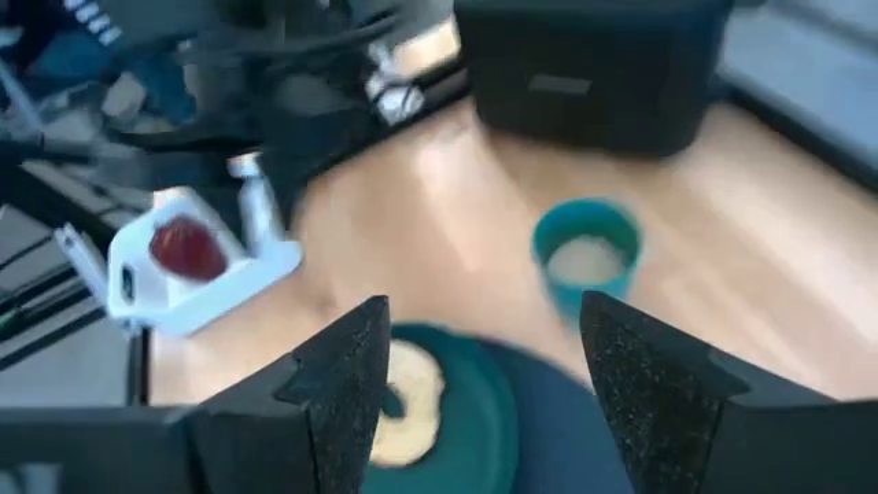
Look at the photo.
### If a scanner swept across the photo starting from its left edge, which would it reach first, the bagel at pixel (404, 441) or the small green cup at pixel (580, 217)?
[A] the bagel [B] the small green cup
[A] the bagel

### If someone wants to set a spoon beside the small green cup at pixel (580, 217) on the side opposite the gripper, which side, left or right, in the camera's view should they use?
[A] left [B] right
[B] right

